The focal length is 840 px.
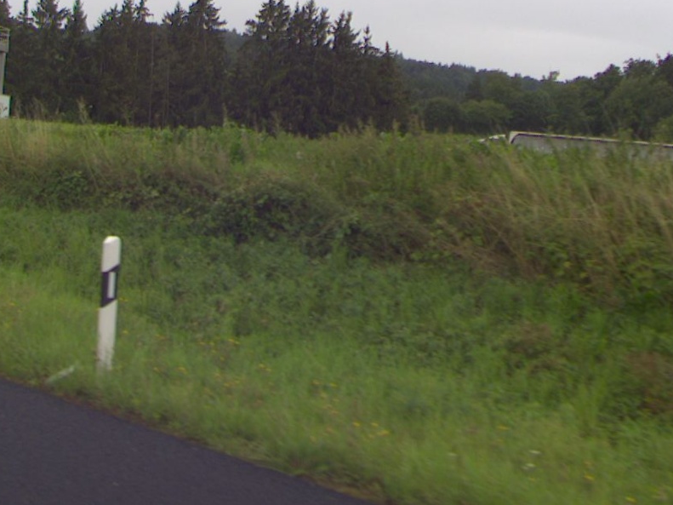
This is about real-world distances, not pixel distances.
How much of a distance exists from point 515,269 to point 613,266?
96cm

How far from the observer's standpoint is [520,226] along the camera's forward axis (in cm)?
931

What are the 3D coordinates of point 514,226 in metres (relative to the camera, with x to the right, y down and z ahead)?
(1.89, -0.29, 9.44)

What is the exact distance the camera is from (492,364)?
24.9 feet

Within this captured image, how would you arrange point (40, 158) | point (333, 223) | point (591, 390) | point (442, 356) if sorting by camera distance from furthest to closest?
point (40, 158), point (333, 223), point (442, 356), point (591, 390)

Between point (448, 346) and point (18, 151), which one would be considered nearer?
point (448, 346)

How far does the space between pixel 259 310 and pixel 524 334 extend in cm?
269

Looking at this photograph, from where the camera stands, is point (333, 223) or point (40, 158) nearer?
point (333, 223)

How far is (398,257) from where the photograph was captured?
9589mm

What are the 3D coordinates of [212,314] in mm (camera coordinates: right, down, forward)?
(-1317, 627, 8799)

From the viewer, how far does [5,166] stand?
12.2 metres

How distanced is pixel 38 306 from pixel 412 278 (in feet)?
12.9

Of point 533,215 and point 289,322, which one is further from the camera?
point 533,215

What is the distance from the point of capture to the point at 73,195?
37.5 ft

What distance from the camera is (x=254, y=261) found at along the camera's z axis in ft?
31.8

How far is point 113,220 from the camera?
35.3 feet

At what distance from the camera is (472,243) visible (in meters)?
9.33

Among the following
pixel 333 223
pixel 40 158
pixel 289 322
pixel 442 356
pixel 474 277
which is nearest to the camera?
pixel 442 356

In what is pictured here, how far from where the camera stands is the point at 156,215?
10.7 metres

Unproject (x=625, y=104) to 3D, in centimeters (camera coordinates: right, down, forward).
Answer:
(308, -155, 944)

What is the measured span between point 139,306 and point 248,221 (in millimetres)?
1920

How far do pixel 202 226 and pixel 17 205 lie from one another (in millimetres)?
3084

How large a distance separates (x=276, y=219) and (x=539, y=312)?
3.32 m
